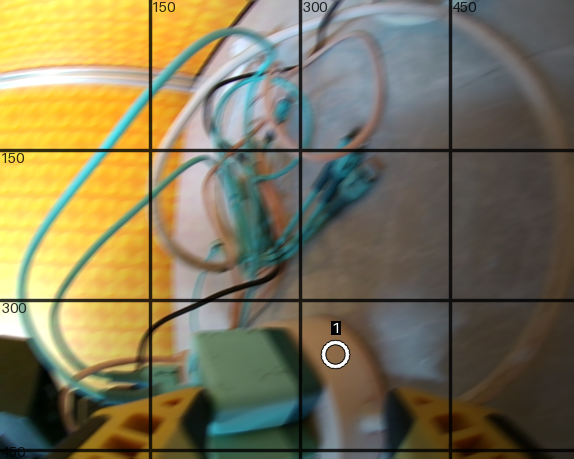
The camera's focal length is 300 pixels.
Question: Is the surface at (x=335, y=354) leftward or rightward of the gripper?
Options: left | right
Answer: right

